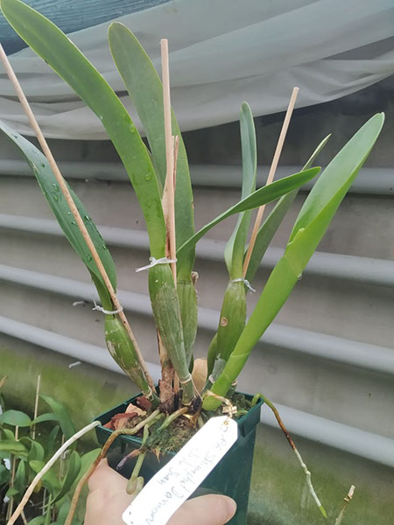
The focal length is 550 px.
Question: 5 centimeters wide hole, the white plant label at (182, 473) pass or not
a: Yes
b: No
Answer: a

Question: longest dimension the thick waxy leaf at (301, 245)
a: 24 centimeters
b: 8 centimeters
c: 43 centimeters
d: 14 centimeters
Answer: a

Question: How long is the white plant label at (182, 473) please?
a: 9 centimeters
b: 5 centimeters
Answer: a

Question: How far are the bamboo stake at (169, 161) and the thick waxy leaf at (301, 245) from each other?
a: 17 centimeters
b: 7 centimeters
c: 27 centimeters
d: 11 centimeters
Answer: d

